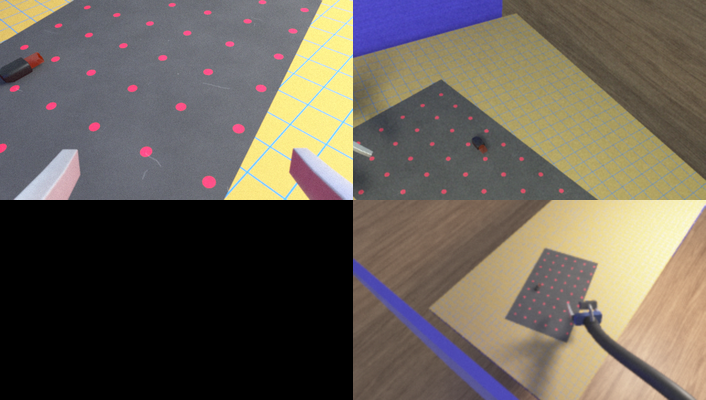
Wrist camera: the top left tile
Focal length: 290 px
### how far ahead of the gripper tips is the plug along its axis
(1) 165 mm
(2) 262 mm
1

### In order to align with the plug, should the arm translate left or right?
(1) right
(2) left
2

